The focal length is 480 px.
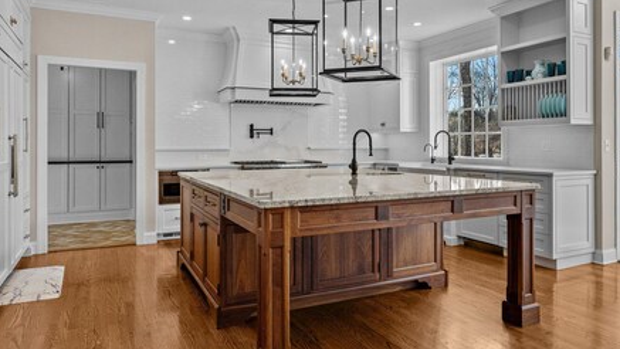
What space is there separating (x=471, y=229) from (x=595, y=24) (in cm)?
239

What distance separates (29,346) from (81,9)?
3.76 metres

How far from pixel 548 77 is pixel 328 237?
9.56 ft

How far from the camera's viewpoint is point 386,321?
308 centimetres

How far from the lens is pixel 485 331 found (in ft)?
9.44

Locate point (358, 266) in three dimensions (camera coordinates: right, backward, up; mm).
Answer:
(341, -3387, -632)

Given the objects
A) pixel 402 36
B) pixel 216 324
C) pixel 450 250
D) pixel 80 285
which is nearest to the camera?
pixel 216 324

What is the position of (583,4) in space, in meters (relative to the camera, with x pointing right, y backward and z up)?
(2.59, -4.36, 1.60)

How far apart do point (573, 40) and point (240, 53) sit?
382 centimetres

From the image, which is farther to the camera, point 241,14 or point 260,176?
point 241,14

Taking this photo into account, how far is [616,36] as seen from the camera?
444 cm

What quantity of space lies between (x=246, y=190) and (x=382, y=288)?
57.4 inches

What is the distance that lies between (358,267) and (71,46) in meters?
4.01

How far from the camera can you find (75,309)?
3.46 metres

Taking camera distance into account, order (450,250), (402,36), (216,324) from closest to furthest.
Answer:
(216,324) < (450,250) < (402,36)

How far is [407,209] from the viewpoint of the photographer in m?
2.55

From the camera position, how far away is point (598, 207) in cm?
447

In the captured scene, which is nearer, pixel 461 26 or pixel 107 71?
pixel 461 26

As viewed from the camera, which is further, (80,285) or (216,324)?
(80,285)

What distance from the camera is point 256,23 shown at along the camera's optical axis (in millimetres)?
5903

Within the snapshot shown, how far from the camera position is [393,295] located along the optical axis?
3.57 metres

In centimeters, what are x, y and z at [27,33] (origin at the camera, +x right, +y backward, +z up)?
(-284, -502, 143)

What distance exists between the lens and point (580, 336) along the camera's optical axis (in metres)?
2.76
